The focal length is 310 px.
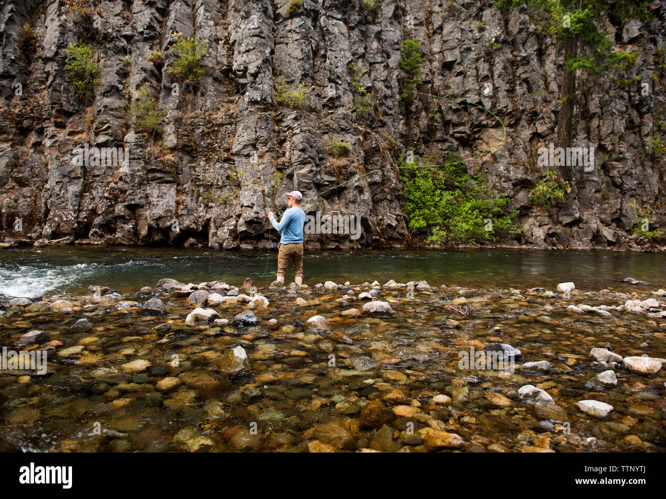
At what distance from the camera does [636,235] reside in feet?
65.2

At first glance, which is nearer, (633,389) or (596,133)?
(633,389)

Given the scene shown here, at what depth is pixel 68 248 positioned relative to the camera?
13137 mm

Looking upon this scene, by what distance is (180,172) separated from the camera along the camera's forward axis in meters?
15.3

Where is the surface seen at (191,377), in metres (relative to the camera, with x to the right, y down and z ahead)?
(-1.12, 1.01, 2.42)

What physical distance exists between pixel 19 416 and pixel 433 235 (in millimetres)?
18303

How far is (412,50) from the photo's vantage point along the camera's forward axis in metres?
22.6

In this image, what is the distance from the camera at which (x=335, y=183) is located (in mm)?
15571

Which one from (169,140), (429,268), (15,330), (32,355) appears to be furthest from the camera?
(169,140)

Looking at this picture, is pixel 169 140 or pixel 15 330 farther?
pixel 169 140

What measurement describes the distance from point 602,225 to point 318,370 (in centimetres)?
2491

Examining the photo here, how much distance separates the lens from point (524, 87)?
882 inches

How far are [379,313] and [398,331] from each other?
76 cm

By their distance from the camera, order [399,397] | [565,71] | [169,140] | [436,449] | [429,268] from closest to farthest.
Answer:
[436,449] → [399,397] → [429,268] → [169,140] → [565,71]

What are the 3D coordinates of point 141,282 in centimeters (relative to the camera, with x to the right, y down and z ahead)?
(-438, 76, 701)

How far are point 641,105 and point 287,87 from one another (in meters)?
26.2

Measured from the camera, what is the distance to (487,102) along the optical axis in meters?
22.2

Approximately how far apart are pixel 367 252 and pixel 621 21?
28834 millimetres

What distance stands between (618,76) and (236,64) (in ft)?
89.1

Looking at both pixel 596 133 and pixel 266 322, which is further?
pixel 596 133

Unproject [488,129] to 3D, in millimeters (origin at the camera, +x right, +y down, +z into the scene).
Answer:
(11042, -8521, 21826)

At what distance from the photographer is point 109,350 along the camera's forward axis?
2.92 metres

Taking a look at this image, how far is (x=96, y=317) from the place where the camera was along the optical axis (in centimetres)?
402
